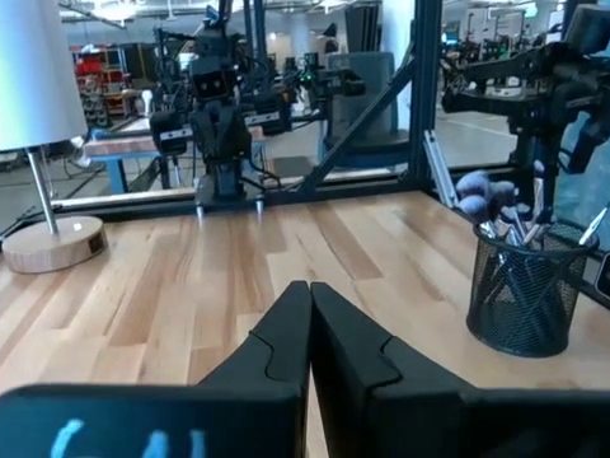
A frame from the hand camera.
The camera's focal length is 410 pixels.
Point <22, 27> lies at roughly 46 cm from the camera.
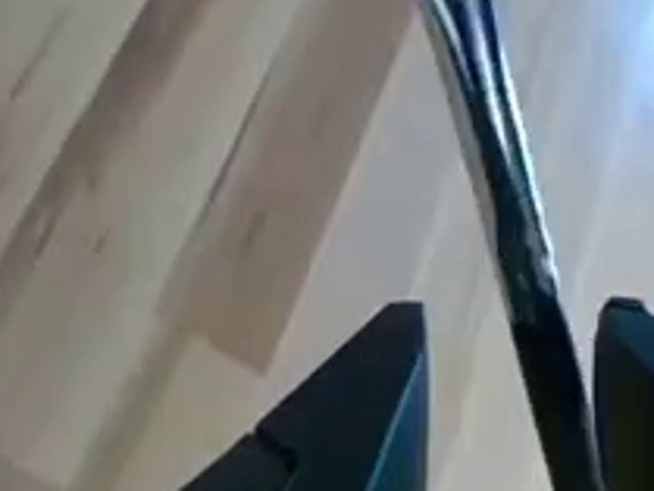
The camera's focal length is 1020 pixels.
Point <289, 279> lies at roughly 31 cm from the camera.
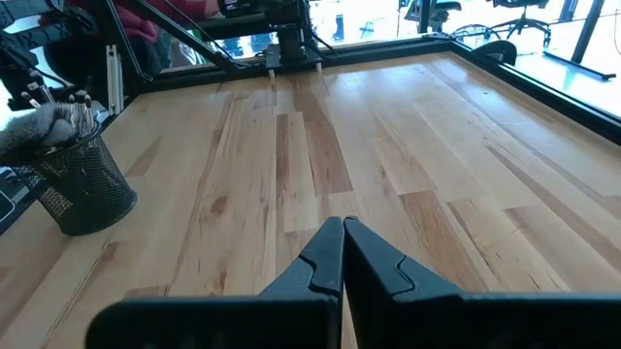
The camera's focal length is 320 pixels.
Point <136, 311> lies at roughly 3 cm from the camera.
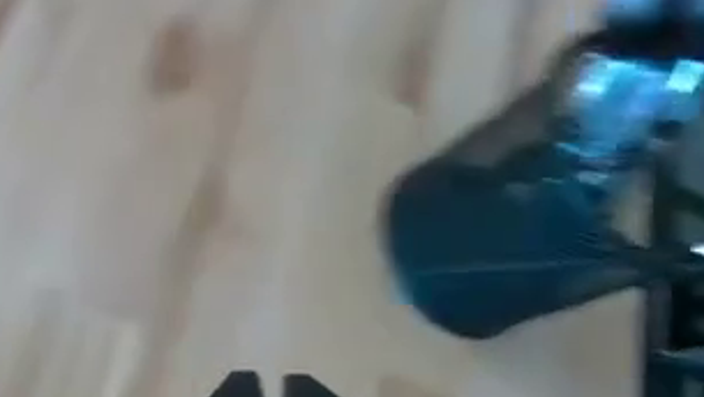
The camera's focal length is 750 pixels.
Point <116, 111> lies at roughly 28 cm from the camera.
